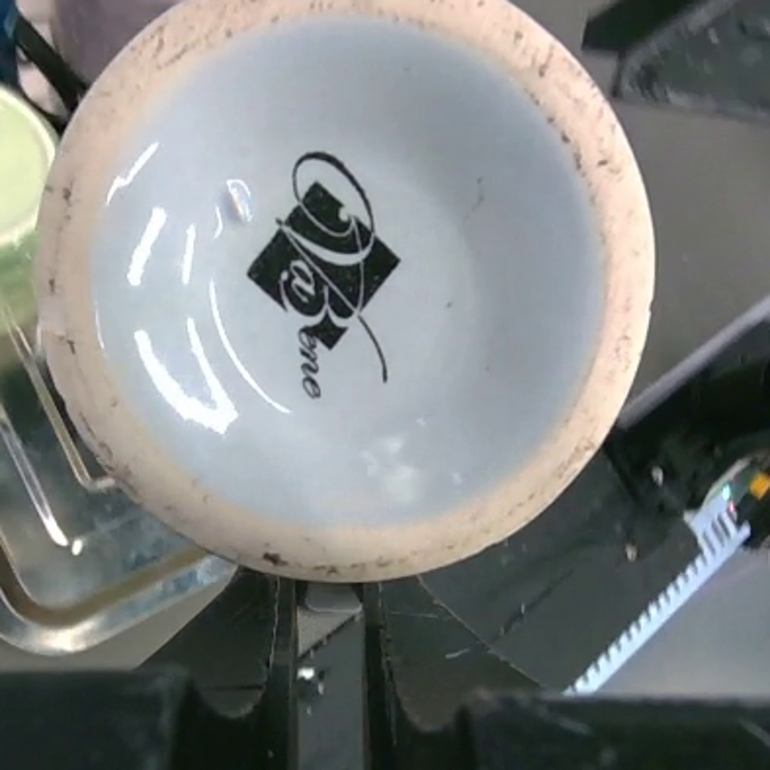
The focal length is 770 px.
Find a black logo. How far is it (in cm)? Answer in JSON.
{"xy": [341, 266], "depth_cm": 8.1}
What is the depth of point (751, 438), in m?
0.488
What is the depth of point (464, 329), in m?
0.085
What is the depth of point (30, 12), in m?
0.402
